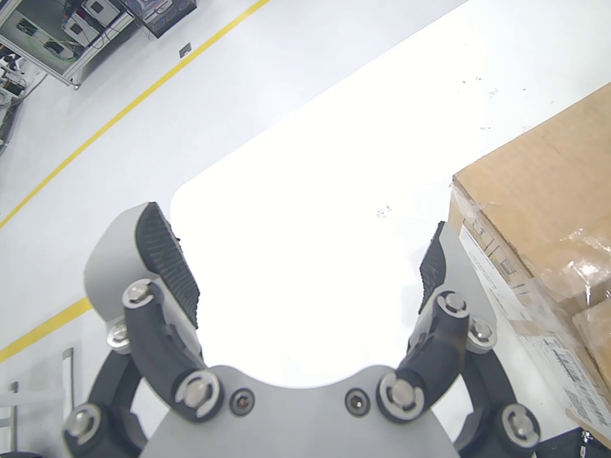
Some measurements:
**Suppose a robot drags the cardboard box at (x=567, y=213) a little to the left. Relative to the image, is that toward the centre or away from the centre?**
Toward the centre.

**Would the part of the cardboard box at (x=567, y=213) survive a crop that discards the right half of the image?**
No.

